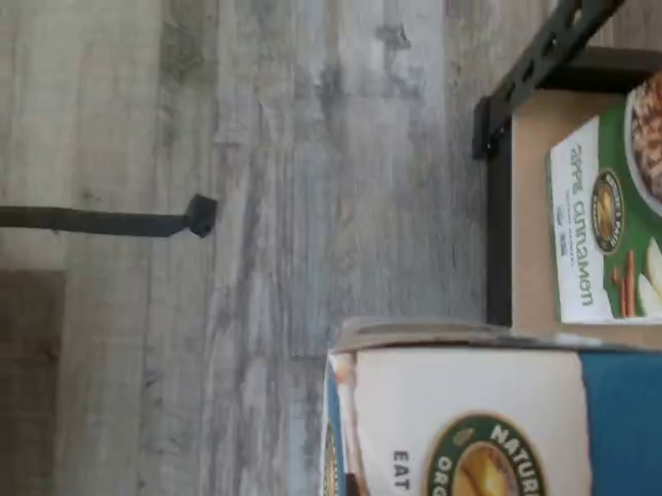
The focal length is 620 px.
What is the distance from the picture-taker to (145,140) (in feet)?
1.74

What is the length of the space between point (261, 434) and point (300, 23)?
352 millimetres

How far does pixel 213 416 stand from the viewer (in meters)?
0.50

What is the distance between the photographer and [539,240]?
0.45 metres

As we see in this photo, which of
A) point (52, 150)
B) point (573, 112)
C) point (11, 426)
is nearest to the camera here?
point (573, 112)

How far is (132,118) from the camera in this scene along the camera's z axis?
0.53 metres

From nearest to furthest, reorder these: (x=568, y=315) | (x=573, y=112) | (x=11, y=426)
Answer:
(x=568, y=315), (x=573, y=112), (x=11, y=426)

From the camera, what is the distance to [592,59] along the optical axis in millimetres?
416

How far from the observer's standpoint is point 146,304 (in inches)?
20.07

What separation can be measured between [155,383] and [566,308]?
317 millimetres

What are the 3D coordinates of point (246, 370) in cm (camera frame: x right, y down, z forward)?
(-7.5, 9.0, 50.4)

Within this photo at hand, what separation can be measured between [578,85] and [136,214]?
14.17 inches

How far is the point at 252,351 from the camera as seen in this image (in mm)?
506

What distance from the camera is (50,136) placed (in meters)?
0.53

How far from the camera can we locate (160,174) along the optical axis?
1.725 feet

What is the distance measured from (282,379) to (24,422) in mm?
205

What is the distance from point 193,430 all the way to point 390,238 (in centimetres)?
22.2

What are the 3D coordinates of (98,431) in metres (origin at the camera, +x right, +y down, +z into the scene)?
(-0.190, 0.135, 0.495)

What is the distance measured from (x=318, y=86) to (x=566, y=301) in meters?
0.28

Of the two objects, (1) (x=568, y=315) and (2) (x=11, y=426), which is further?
(2) (x=11, y=426)

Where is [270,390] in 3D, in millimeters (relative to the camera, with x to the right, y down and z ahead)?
(-56, 105, 502)

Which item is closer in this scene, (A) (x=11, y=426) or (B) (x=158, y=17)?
(A) (x=11, y=426)

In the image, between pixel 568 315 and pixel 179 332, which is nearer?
pixel 568 315
